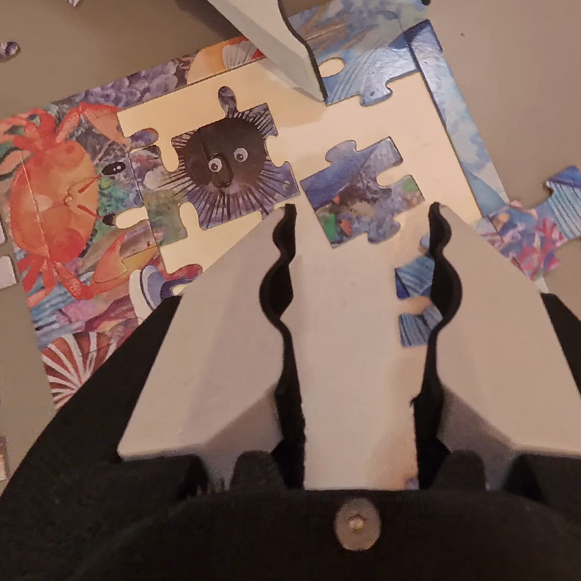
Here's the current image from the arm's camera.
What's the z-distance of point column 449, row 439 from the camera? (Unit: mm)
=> 75 mm.
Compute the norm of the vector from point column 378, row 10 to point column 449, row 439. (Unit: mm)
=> 191 mm.
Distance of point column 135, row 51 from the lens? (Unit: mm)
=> 199 mm.
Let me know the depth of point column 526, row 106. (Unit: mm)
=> 160 mm.
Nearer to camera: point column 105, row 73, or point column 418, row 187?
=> Point column 418, row 187.
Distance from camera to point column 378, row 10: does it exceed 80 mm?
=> Yes.
